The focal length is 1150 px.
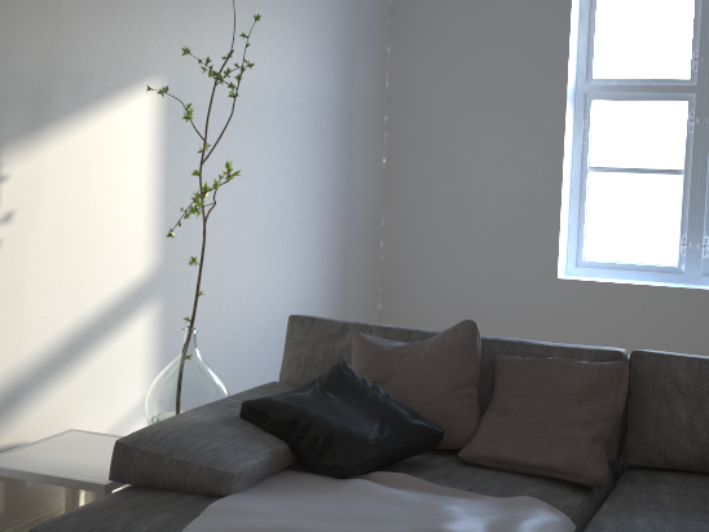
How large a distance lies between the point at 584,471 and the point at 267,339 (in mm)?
2064

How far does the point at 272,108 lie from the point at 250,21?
0.39m

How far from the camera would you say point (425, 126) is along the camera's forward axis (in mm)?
5825

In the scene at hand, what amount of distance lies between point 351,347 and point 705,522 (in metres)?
1.26

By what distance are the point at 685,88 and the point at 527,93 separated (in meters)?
0.75

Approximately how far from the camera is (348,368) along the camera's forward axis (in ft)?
10.7

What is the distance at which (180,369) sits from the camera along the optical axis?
141 inches

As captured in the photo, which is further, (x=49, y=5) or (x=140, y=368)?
(x=140, y=368)

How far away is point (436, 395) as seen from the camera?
10.7 feet

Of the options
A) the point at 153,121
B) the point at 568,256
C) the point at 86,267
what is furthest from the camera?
the point at 568,256

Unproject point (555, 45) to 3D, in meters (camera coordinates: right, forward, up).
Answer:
(0.97, 5.54, 1.06)

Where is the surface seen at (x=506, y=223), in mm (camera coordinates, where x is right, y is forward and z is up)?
(755, 5704, 212)

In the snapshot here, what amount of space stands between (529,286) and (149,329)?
234 centimetres

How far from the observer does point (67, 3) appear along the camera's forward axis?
3.41m

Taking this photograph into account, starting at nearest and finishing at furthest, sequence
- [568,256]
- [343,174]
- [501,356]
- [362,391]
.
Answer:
[362,391]
[501,356]
[343,174]
[568,256]

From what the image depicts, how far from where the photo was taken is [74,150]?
11.4ft

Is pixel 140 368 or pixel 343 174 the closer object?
pixel 140 368

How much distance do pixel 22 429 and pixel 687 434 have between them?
1897mm

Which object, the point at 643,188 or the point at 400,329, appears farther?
the point at 643,188

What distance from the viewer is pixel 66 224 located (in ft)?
11.4

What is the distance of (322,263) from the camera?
5.29 metres

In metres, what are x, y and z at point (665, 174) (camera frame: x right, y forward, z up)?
(1.52, 5.63, 0.45)

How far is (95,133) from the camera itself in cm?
358
